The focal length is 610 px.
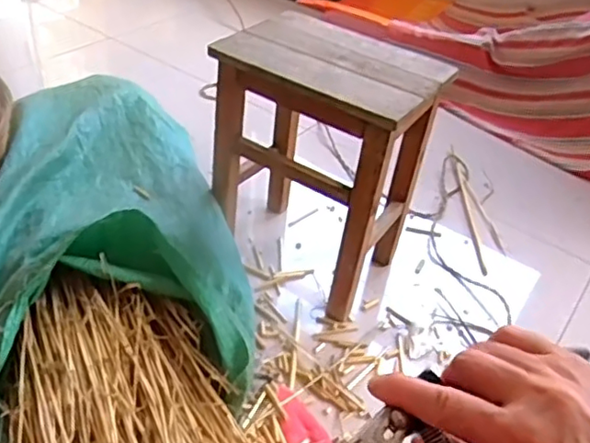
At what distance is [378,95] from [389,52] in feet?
0.497

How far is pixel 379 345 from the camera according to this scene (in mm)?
1122

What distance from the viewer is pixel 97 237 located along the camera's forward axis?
37.03 inches

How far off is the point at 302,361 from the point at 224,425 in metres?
0.230

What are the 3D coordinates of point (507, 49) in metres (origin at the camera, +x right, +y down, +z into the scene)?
(0.643, -0.521, 1.849)

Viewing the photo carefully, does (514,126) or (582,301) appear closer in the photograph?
(582,301)

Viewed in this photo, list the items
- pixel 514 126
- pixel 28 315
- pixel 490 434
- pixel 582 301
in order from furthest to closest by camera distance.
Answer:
1. pixel 514 126
2. pixel 582 301
3. pixel 28 315
4. pixel 490 434

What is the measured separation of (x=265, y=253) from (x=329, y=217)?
0.204m

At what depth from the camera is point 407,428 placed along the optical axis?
0.313 m

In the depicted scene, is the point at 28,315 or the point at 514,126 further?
the point at 514,126

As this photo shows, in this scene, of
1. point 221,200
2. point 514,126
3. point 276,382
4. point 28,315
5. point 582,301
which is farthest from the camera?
point 514,126

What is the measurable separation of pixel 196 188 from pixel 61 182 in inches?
10.22

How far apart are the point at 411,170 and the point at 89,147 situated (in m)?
0.642

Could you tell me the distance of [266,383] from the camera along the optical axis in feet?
3.321

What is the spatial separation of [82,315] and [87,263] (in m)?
0.079

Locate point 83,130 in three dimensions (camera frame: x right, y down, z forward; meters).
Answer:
(-0.431, -0.184, 1.243)

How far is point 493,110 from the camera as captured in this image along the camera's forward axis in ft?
6.282

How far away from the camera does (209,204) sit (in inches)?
45.35

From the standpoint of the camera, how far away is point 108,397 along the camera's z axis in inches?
32.23

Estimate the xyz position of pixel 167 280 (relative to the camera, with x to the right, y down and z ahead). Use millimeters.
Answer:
(-195, 91, 938)

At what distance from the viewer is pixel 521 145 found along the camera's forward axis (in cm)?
178.9

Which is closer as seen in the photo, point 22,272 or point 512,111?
point 22,272

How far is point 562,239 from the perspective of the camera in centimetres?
145.9
